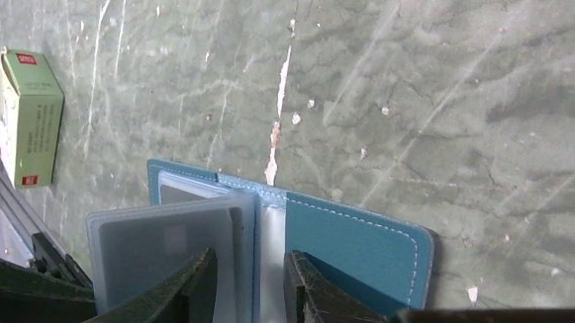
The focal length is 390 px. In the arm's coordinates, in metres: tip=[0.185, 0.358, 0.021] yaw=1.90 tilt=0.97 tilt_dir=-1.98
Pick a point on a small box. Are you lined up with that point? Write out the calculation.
Small box: at (31, 94)
Going straight down, the gripper lands at: (276, 247)
Gap right in the picture ≈ -0.243 m
Gap up in the picture ≈ 0.059 m
Picture right, in the arm's axes = (cos(yaw), sin(yaw)) = (cos(1.90), sin(1.90)) = (-0.323, 0.946)
Picture up, in the arm's axes = (-sin(yaw), cos(yaw)) = (-0.946, -0.323)
Move = gap right * picture right + gap up * picture up = -0.243 * (-0.323, 0.946) + 0.059 * (-0.946, -0.323) = (0.023, -0.249) m
Goal = tip + move = (0.185, 0.358) + (0.023, -0.249) = (0.208, 0.109) m
Length of the move = sqrt(0.023^2 + (-0.249)^2) = 0.250 m
Lined up (within 0.02 m)? 0.250 >= 0.02, so no
